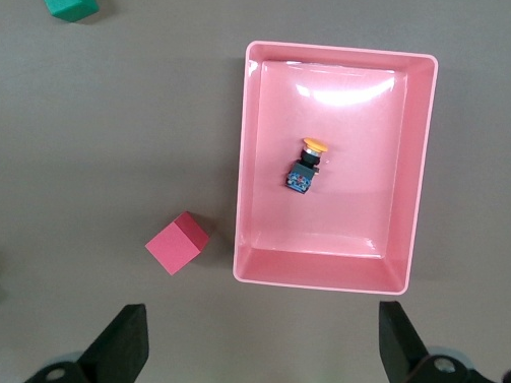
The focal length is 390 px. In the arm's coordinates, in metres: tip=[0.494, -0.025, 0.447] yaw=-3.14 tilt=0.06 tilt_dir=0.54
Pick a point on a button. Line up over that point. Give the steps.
Button: at (306, 170)
Where the gripper would land: (295, 164)
Offset right in the image ≈ 0.017 m
Offset up in the image ≈ -0.009 m
Image right, in the arm's axes = (cos(yaw), sin(yaw)) = (cos(-3.14), sin(-3.14)) = (-1.000, -0.002)
Image up, in the arm's axes = (-sin(yaw), cos(yaw)) = (0.002, -1.000)
Move = offset right × image right + offset up × image up = 0.017 × (-1.000, -0.002) + (-0.009) × (0.002, -1.000) = (-0.017, 0.009) m
New position = tip + move = (0.494, -0.025) + (-0.017, 0.009) = (0.477, -0.016) m
Distance to move = √((-0.017)² + 0.009²) = 0.019 m
Lined up before the move (within 0.02 m)? 0.019 < 0.02, so yes
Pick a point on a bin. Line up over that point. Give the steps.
Bin: at (340, 50)
Where the gripper would land: (295, 164)
Offset right in the image ≈ 0.060 m
Offset up in the image ≈ 0.152 m
Image right, in the arm's axes = (cos(yaw), sin(yaw)) = (cos(-3.14), sin(-3.14)) = (-1.000, -0.002)
Image up, in the arm's axes = (-sin(yaw), cos(yaw)) = (0.002, -1.000)
Move = offset right × image right + offset up × image up = 0.060 × (-1.000, -0.002) + 0.152 × (0.002, -1.000) = (-0.060, -0.152) m
New position = tip + move = (0.494, -0.025) + (-0.060, -0.152) = (0.434, -0.177) m
Distance to move = √((-0.060)² + (-0.152)²) = 0.163 m
Lined up before the move (within 0.02 m)? 0.163 ≥ 0.02, so no
